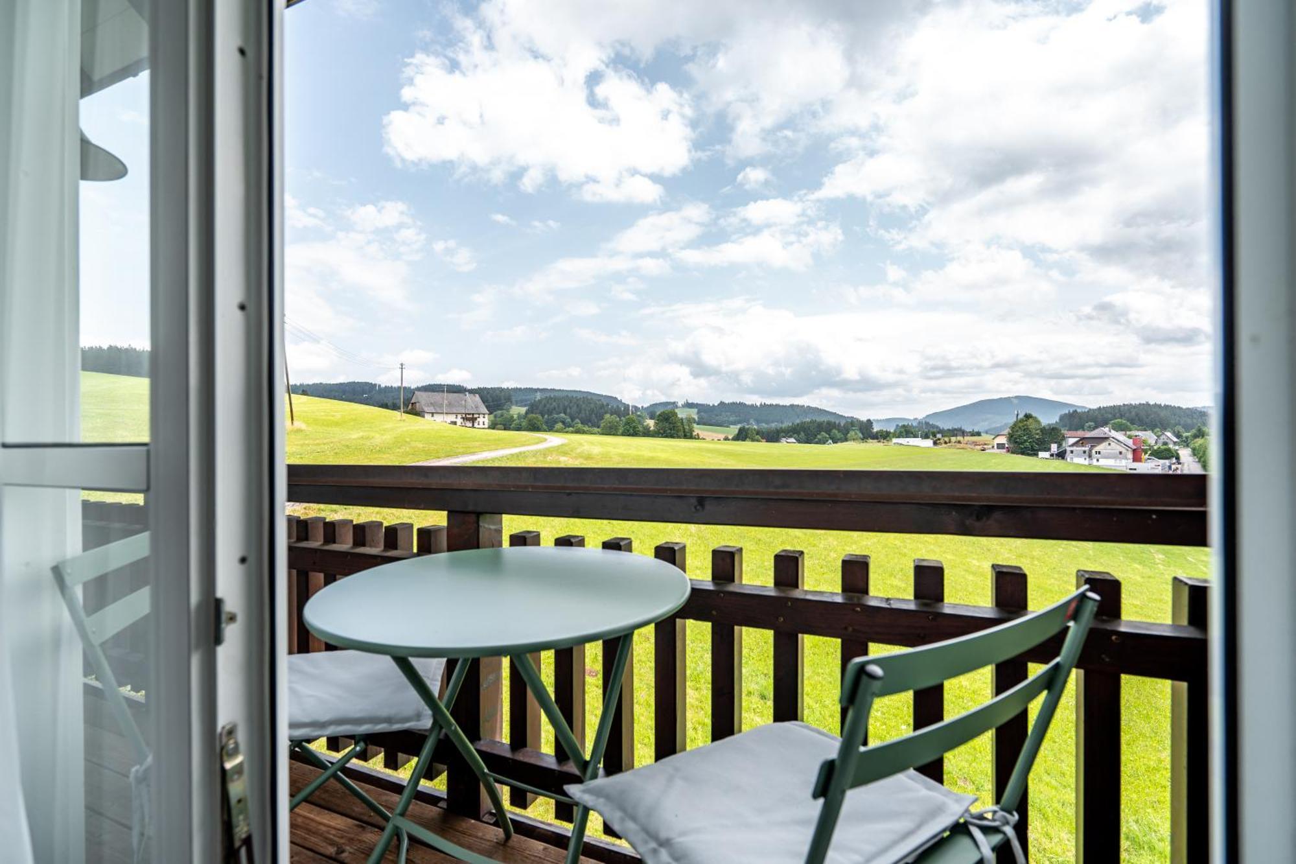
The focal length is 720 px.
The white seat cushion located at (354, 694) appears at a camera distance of 5.3 feet.
